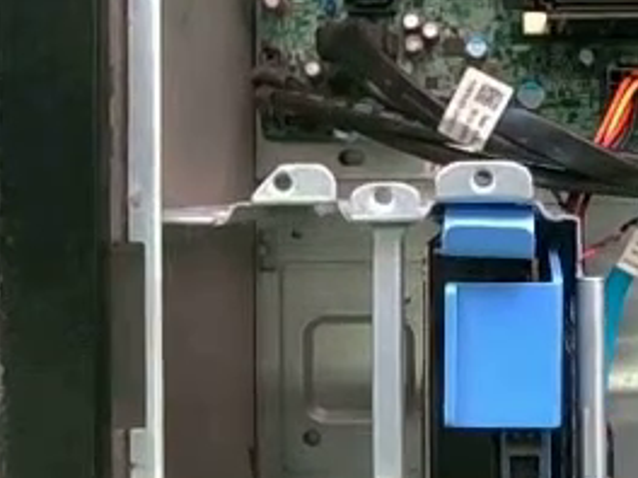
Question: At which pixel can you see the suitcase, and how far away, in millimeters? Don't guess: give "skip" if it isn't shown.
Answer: skip

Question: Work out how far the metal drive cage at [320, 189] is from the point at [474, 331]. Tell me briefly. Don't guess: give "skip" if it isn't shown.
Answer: Somewhere around 38 millimeters.

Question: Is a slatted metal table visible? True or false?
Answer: False

